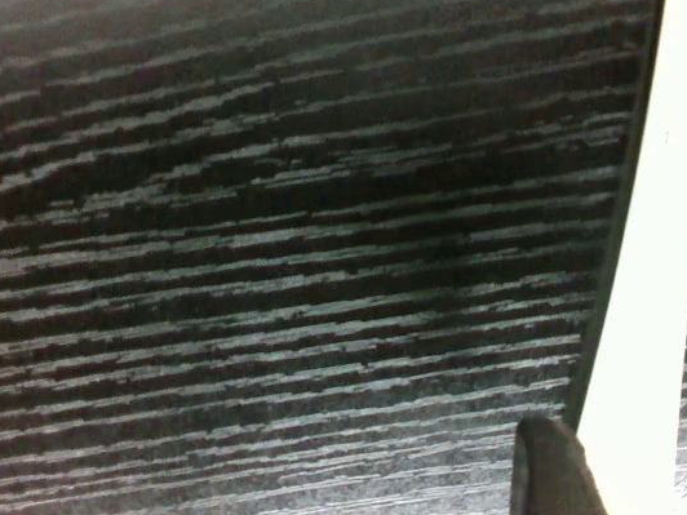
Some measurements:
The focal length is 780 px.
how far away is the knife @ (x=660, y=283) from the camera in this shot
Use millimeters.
144
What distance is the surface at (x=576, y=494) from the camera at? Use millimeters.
86
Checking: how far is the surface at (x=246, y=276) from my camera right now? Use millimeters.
143
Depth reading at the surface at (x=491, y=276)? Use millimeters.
144
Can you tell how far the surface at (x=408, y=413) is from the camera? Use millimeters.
147
